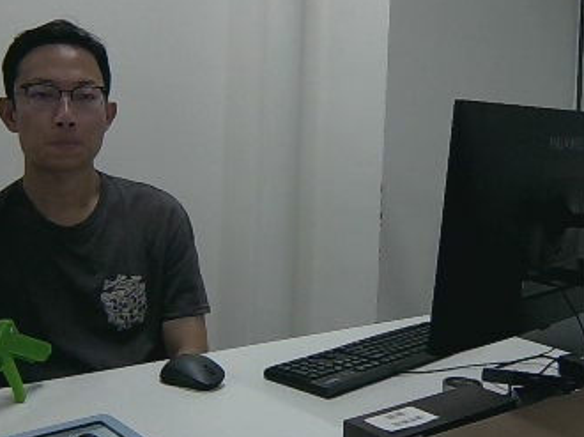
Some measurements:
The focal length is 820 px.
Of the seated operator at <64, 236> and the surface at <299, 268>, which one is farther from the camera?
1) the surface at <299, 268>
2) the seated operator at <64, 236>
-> 1
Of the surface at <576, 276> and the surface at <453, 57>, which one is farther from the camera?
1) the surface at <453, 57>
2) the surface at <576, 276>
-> 1
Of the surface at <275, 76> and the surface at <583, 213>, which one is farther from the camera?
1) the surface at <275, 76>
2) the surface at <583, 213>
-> 1
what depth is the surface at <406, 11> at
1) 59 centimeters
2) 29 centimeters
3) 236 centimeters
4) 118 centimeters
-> 3
